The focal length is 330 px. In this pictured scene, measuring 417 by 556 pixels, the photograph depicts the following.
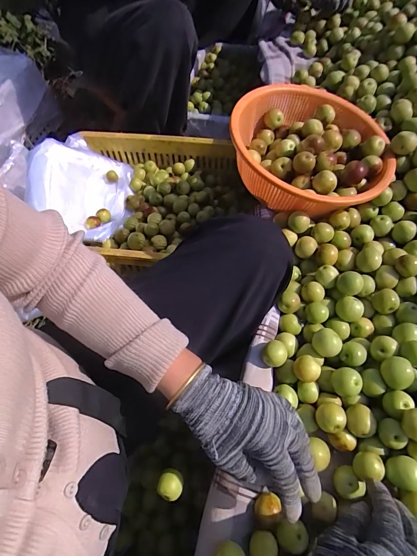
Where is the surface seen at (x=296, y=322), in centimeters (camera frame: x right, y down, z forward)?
(12.3, 6.2, 45.9)

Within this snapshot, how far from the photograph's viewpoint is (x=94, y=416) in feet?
1.074

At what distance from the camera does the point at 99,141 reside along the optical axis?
2.941 ft

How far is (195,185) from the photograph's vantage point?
2.720 feet

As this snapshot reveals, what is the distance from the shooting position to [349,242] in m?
0.507

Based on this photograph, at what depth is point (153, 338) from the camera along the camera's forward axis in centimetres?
31.4

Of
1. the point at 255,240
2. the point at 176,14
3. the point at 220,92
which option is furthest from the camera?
the point at 220,92

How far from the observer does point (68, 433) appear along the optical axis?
283 mm

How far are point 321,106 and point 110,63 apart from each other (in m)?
0.663

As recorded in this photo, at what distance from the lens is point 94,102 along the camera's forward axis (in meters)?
1.514

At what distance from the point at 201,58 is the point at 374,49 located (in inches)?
27.40

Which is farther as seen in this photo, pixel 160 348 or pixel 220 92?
pixel 220 92

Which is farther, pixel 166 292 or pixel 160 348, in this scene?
pixel 166 292

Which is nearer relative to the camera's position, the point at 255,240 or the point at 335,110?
the point at 255,240

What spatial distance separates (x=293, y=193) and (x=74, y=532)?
1.458ft

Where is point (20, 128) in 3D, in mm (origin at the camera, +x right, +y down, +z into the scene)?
(-708, -563, 1241)

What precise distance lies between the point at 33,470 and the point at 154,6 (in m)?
0.901

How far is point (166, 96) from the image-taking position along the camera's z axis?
2.794 feet

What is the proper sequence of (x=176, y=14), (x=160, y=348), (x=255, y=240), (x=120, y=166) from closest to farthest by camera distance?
(x=160, y=348)
(x=255, y=240)
(x=176, y=14)
(x=120, y=166)

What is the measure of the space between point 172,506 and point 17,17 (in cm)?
218.1

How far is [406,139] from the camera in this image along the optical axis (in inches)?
19.94

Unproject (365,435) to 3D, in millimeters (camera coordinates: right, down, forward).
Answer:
(181, 181, 378)

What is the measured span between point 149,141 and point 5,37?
4.348 ft
